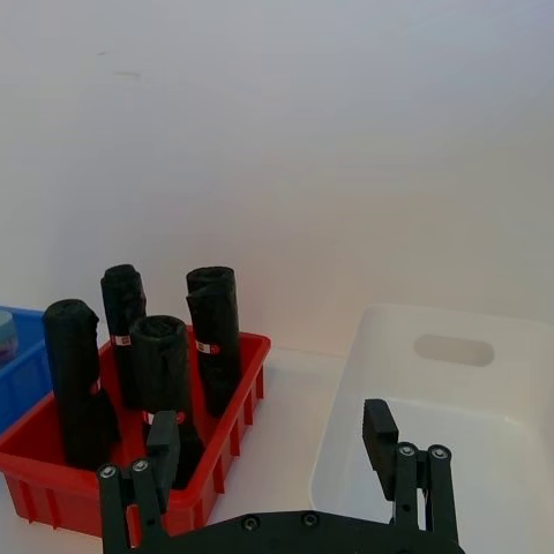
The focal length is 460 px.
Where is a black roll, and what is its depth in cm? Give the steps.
Pixel: (89, 424)
Edge pixels: (53, 389), (98, 382)
Size in pixels = sqrt((98 - 53)^2 + (389 - 382)^2) = 46 px
True size ≈ 3.7 cm
Distance from the camera = focal length * true size / size in pixels = 460 * 3.7 / 46 = 37.0 cm
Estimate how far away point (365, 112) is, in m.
0.482
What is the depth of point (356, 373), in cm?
44.0
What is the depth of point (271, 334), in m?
0.622
